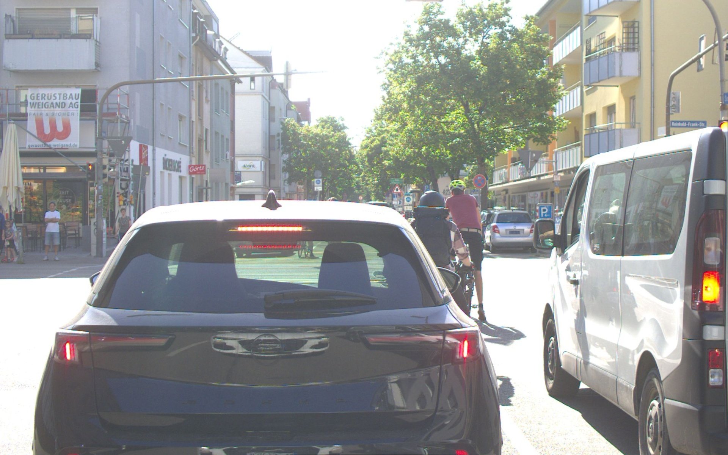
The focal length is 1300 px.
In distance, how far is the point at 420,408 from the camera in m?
4.73

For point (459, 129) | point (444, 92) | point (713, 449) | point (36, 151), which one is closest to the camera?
point (713, 449)

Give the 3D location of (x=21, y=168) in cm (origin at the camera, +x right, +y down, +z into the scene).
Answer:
(-1109, -175, 4234)

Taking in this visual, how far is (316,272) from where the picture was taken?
4.75m

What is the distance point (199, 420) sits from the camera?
4.53 metres

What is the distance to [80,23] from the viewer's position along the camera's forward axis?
155ft

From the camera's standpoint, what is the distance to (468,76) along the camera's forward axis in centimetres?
5400

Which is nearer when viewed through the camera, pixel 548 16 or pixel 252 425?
pixel 252 425

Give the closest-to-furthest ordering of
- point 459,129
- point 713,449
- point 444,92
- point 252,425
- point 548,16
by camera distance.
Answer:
point 252,425, point 713,449, point 444,92, point 459,129, point 548,16

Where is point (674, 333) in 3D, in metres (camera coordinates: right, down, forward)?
(1.61, 0.57, 6.69)

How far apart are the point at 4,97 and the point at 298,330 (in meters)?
44.6

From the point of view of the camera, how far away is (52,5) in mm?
46811

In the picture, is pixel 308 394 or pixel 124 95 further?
pixel 124 95

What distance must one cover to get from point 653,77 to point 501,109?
25.2 feet

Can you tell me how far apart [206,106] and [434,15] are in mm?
15288

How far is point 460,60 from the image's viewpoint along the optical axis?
53627mm

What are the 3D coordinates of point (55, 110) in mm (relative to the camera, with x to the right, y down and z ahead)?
(-10453, -3816, 44438)

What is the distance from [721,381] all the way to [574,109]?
60066mm

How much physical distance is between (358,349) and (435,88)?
5089 centimetres

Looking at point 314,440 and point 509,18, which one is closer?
point 314,440

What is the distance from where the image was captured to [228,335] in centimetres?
451

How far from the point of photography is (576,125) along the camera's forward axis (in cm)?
5873

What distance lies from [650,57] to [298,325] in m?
44.4
